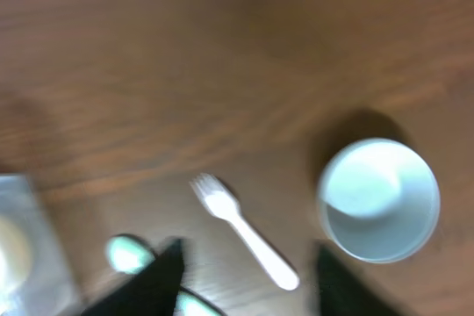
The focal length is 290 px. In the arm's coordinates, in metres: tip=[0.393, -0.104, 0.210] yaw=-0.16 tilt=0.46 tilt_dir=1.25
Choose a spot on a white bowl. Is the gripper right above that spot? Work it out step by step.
White bowl: at (378, 197)
Going straight down, the gripper lands at: (232, 193)
Error right in the image ≈ 0.166 m
Error up in the image ≈ -0.006 m
Image right, in the arm's axes = (cos(yaw), sin(yaw)) = (cos(-0.16), sin(-0.16)) = (0.987, -0.159)
Image up, in the arm's axes = (-sin(yaw), cos(yaw)) = (0.159, 0.987)
Move = error right * image right + error up * image up = 0.166 * (0.987, -0.159) + (-0.006) * (0.159, 0.987) = (0.163, -0.032) m
New position = tip + move = (0.393, -0.104) + (0.163, -0.032) = (0.556, -0.136) m
Distance to move = sqrt(0.163^2 + (-0.032)^2) = 0.166 m
Lined up (within 0.02 m)? 0.166 >= 0.02, so no
